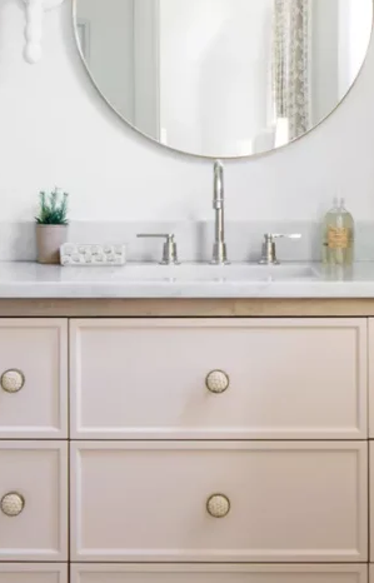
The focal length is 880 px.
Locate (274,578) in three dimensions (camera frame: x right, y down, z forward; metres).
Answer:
(0.17, 0.54, 1.75)

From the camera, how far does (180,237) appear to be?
7.24ft

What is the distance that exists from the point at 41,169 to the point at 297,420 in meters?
0.94

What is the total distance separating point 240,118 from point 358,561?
1059 millimetres

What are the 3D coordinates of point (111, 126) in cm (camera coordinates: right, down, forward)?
(-19, -42, 220)

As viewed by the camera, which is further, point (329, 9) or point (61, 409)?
point (329, 9)

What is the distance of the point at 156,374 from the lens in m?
1.72

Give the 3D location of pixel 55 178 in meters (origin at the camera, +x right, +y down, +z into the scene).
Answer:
(-0.33, -0.29, 2.22)

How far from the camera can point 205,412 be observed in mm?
1726

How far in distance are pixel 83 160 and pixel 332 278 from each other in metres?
0.77

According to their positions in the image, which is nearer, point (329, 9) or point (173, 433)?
point (173, 433)

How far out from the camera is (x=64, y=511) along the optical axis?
175cm

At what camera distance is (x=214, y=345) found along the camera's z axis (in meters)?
1.71

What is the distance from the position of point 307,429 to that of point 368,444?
0.40ft

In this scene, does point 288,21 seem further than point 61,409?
Yes

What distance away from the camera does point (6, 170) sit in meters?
2.22

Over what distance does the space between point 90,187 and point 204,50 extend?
1.47ft

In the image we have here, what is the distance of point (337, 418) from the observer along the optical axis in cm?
172

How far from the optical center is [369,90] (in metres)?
2.18

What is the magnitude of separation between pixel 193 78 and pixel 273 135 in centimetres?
25

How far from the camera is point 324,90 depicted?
7.10 ft
